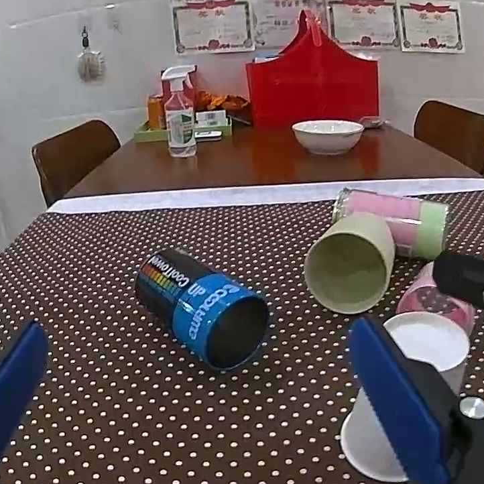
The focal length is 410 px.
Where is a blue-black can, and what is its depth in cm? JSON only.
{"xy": [220, 319], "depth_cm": 30.6}
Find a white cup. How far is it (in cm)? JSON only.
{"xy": [429, 337], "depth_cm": 19.1}
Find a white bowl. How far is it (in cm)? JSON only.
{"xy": [325, 135], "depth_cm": 85.4}
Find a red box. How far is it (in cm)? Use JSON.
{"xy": [314, 80], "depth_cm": 117.8}
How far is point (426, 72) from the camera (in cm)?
131.0
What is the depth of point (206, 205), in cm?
65.2
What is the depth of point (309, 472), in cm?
20.9
